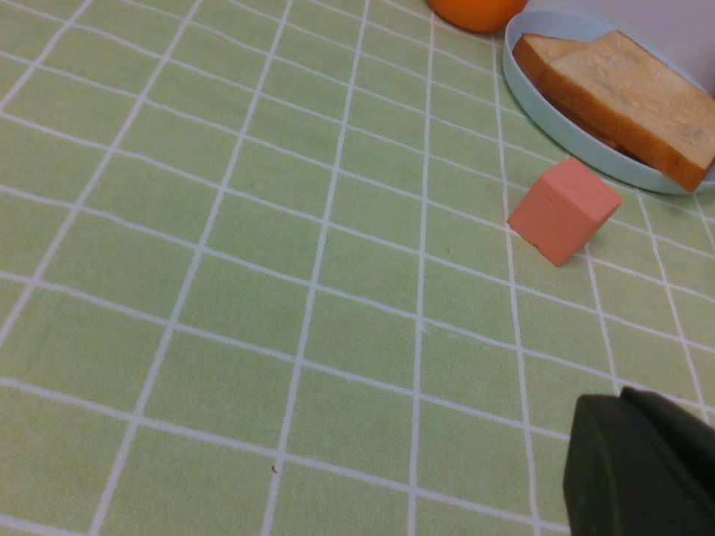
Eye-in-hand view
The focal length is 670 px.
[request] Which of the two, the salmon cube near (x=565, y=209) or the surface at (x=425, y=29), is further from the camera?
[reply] the surface at (x=425, y=29)
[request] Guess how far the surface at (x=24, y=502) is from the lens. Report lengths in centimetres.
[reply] 19.4 centimetres
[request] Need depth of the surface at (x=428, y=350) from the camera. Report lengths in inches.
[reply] 11.6 inches
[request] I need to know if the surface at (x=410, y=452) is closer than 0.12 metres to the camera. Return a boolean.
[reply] false
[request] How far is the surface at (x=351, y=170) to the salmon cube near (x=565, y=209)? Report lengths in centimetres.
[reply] 11.3 centimetres
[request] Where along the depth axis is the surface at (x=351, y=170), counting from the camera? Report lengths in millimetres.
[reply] 363 millimetres
